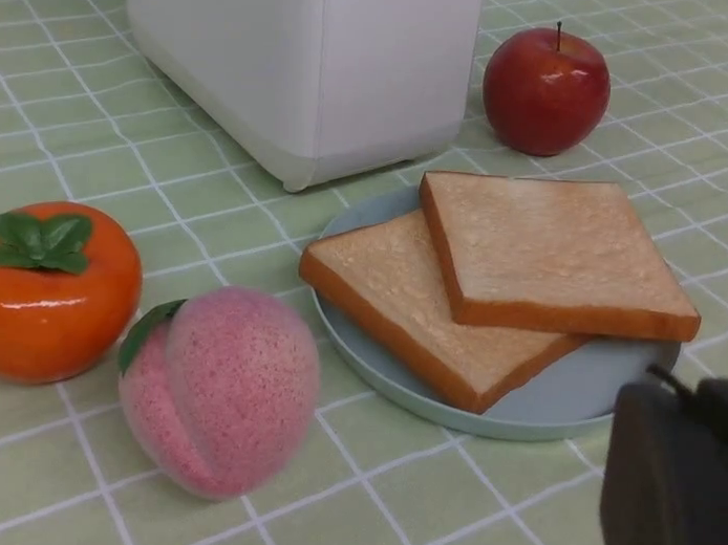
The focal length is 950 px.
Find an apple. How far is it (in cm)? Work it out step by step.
Location: (548, 81)
Opposite edges: (535, 28), (558, 153)
Size in pixels = √((558 − 535)² + (153 − 28)²) = 127 px
Physical size ≈ 8.1 cm
Distance = focal length × physical size / size in pixels = 950 × 8.1 / 127 = 60.6 cm
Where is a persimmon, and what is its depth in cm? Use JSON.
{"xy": [40, 273], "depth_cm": 39.4}
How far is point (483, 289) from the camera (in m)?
0.435
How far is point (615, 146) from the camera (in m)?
0.648
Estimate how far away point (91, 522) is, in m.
0.363
